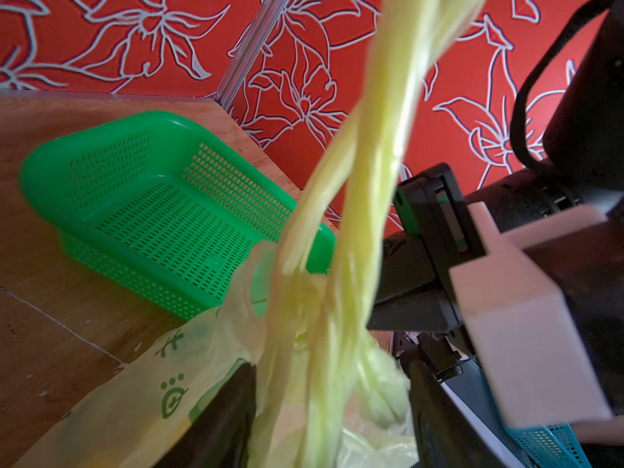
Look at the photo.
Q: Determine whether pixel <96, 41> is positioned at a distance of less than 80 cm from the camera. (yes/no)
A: Yes.
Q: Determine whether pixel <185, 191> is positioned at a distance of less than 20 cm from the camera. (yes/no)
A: No.
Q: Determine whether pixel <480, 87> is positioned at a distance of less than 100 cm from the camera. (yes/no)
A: Yes.
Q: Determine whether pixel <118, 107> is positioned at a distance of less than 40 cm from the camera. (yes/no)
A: No.
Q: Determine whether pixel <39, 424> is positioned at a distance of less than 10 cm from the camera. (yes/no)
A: No.
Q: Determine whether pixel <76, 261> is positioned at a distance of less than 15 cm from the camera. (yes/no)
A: No.
